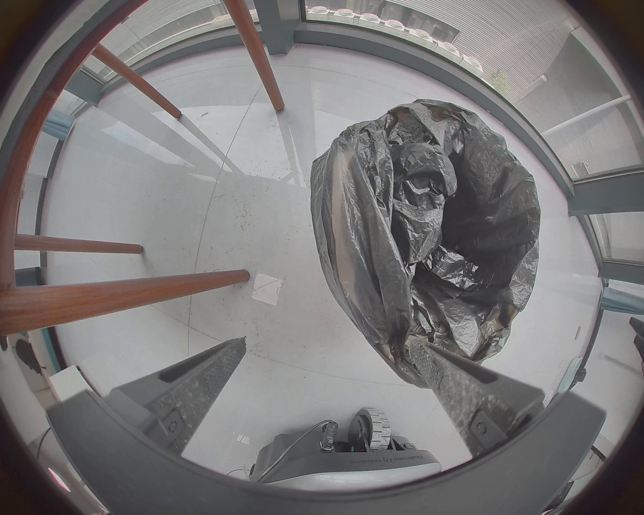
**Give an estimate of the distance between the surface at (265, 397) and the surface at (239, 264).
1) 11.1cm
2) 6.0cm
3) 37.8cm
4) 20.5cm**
3

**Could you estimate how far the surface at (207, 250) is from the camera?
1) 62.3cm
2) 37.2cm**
2

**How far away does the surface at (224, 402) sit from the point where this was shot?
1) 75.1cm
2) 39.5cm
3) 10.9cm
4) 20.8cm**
2

